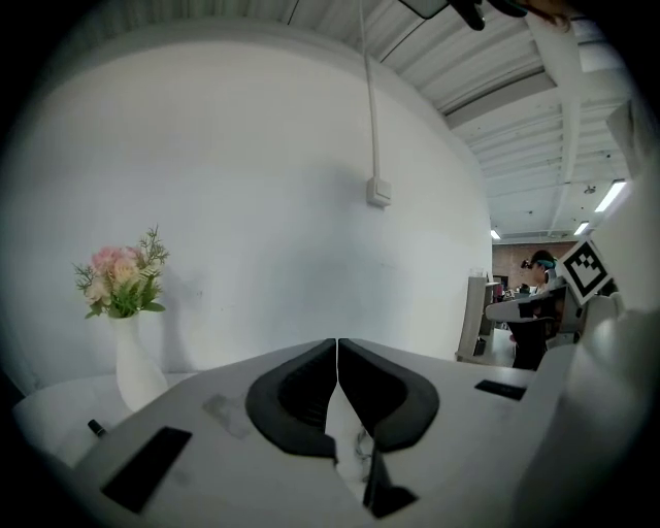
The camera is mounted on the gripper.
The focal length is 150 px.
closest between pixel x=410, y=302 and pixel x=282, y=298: pixel x=282, y=298
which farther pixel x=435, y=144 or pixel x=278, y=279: pixel x=435, y=144
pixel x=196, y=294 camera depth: 30.5 cm
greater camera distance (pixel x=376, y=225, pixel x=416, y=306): pixel x=416, y=306
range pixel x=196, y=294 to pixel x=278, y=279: 21.3 cm
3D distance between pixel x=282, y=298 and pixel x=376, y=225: 39.7 cm
